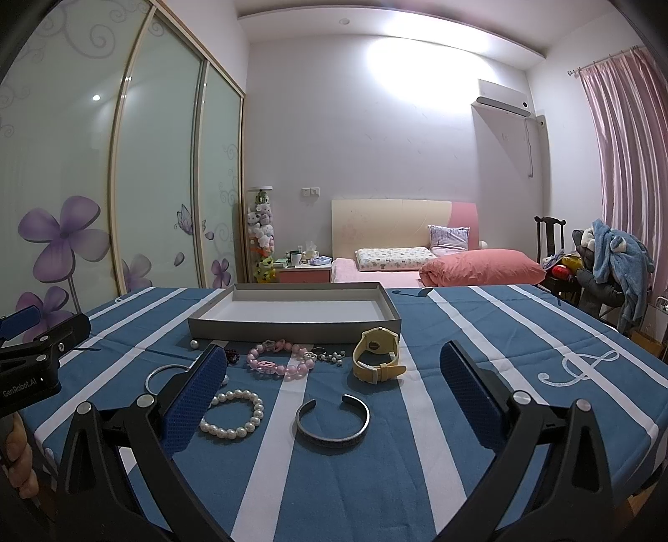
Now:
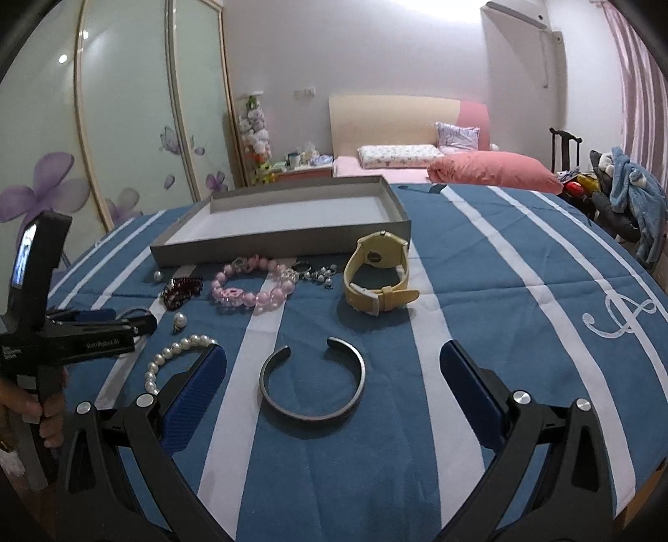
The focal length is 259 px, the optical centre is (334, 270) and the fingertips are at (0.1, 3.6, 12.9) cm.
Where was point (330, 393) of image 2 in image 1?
[346, 428]
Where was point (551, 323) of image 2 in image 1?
[509, 383]
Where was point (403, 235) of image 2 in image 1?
[395, 330]
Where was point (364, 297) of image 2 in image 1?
[367, 370]
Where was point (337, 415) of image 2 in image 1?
[351, 439]
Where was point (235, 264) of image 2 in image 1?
[265, 344]
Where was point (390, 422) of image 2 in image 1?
[388, 445]
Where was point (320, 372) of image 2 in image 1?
[337, 416]
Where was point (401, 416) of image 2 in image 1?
[395, 442]
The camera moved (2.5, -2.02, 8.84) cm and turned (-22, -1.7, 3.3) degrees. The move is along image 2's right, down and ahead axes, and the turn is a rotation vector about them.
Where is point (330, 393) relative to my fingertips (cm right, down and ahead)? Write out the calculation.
Match in image 1: (346, 428)
Lens distortion: too large to triangulate
Depth by eye ≈ 14.7 cm
Right of the camera ≈ -0.2 cm
Down from the camera ≈ 7.6 cm
Offset = (right, down, depth) − fingertips = (-0.2, 7.6, 14.7) − (0.1, 3.6, 12.9) = (-0.3, 4.0, 1.8) cm
Would closing now pinch that exact spot? no
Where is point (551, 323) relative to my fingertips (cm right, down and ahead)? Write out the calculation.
Match in image 1: (509, 383)
Lens distortion: too large to triangulate
Depth by eye ≈ 16.0 cm
Right of the camera ≈ 18.8 cm
Down from the camera ≈ 4.6 cm
Offset = (right, down, depth) − fingertips = (18.8, 4.6, 16.0) − (0.1, 3.6, 12.9) = (18.7, 1.0, 3.1) cm
Would closing now pinch that exact spot? no
